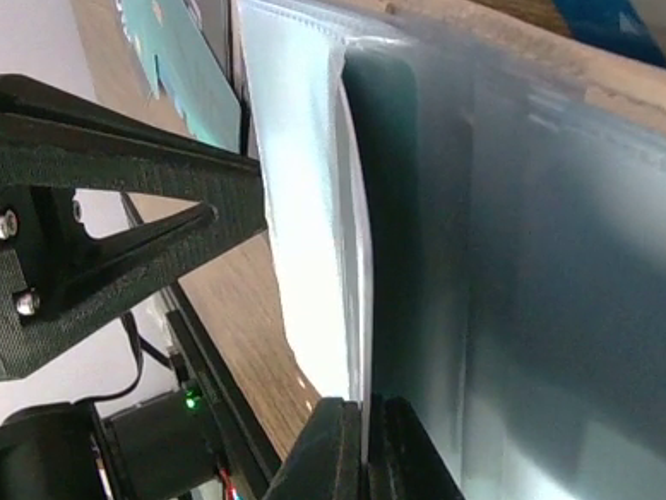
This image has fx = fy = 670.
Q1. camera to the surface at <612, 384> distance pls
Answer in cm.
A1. 7.9 cm from the camera.

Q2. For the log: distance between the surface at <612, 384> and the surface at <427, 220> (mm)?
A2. 38 mm

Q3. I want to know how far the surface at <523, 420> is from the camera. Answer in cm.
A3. Somewhere near 10.1 cm.

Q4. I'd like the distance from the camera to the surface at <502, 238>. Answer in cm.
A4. 8.9 cm or so.

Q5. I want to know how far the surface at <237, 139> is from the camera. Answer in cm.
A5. The camera is 19.8 cm from the surface at <237, 139>.

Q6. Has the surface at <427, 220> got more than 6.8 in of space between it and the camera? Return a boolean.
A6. false

